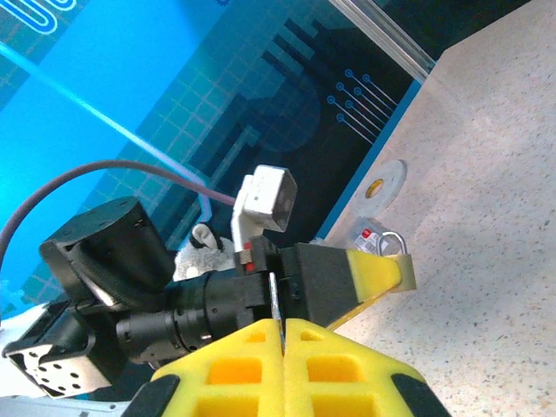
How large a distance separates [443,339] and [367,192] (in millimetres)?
328

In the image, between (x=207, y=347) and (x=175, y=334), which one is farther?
(x=175, y=334)

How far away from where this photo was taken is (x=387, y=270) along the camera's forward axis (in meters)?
0.222

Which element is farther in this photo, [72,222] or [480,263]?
[480,263]

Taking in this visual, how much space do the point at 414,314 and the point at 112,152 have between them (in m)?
0.567

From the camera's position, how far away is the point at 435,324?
0.320 meters

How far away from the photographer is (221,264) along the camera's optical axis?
469 mm

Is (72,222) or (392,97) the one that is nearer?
(72,222)

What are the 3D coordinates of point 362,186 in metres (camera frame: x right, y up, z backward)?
(0.155, 0.048, -0.632)

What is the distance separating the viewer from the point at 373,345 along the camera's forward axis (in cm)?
37.2

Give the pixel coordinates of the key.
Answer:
(274, 301)

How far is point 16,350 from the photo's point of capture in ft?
0.789

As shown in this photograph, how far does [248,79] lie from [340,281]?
0.576m

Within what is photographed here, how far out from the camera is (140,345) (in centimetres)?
23.8

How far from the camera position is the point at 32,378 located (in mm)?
249

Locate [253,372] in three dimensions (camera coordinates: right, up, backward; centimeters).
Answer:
(-0.5, -3.4, -7.2)

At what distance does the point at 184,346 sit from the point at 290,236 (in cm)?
50.1

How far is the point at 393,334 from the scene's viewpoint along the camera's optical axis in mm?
358
